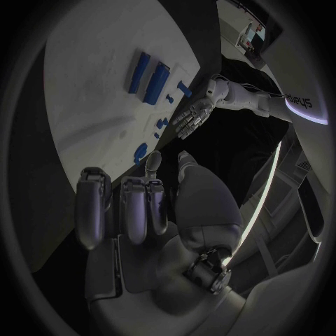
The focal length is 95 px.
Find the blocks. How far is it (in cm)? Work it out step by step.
Pixel: (157, 80)
Opposite edges: (147, 103), (164, 65)
Size in the image = √((164 - 147)² + (103 - 65)²) = 42 px
True size ≈ 6.2 cm
Distance from the camera = focal length · true size / size in the image = 95 · 6.2 / 42 = 14.0 cm
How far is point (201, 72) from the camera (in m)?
0.280
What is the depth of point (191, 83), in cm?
29.2
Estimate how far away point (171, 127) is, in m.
0.490
